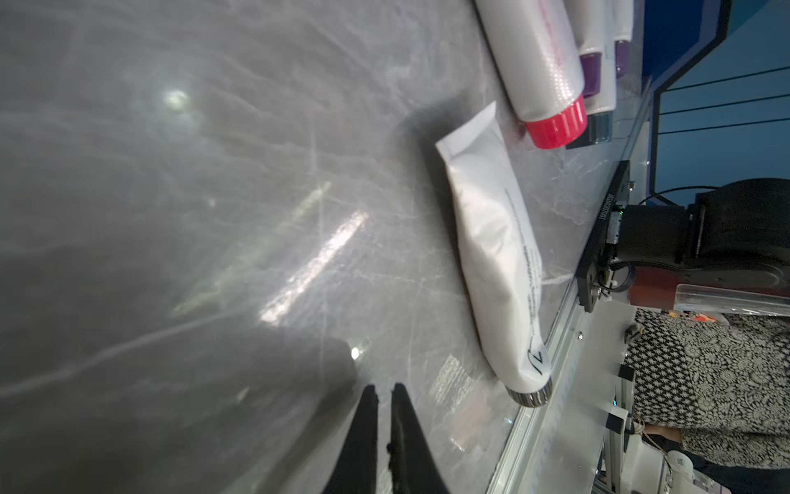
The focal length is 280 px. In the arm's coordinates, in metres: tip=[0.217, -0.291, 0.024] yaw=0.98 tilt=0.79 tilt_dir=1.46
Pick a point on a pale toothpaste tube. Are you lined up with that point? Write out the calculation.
Pale toothpaste tube: at (500, 256)
Going straight down, the gripper lands at: (369, 384)
Error right in the picture ≈ 0.048 m
Error up in the picture ≈ 0.043 m
Picture right, in the arm's axes = (cos(yaw), sin(yaw)) = (cos(0.98), sin(0.98)) = (0.557, 0.830)
Picture up, in the arm's axes = (-sin(yaw), cos(yaw)) = (-0.830, 0.557)
Move = error right × picture right + error up × picture up = 0.048 × (0.557, 0.830) + 0.043 × (-0.830, 0.557) = (-0.009, 0.064) m
New position = tip + move = (0.217, -0.291) + (-0.009, 0.064) = (0.208, -0.227) m
Distance to move = √((-0.009)² + 0.064²) = 0.065 m
Lined up (within 0.02 m)? 0.065 ≥ 0.02, so no
